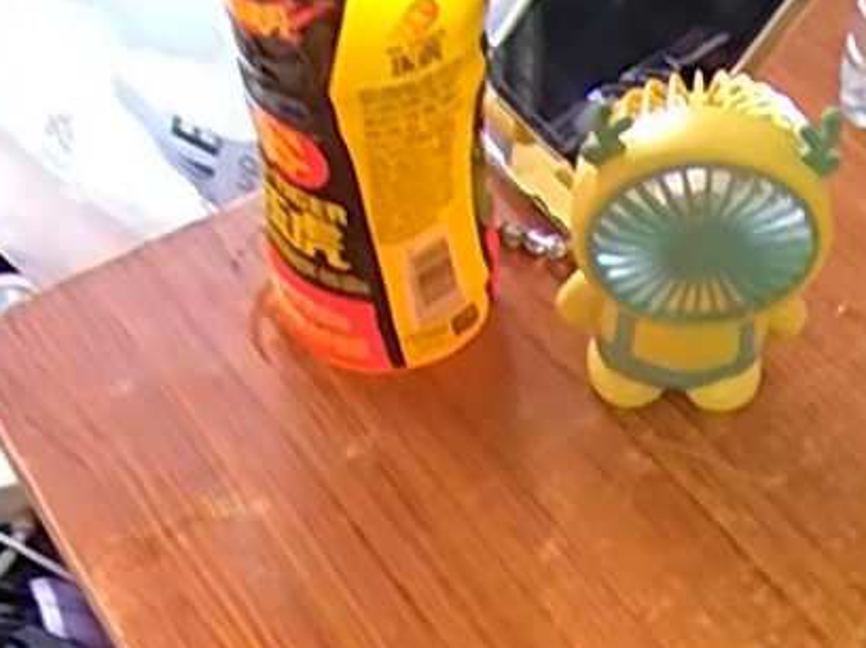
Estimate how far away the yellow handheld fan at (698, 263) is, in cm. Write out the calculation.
Edge pixels: (717, 72), (715, 413)
Physical size ≈ 9.6 cm
Size in pixels = sqrt((717 - 715)^2 + (413 - 72)^2) = 341 px
Focal length ≈ 1310 px
Distance from the camera = focal length * physical size / size in pixels = 1310 * 9.6 / 341 = 36.9 cm
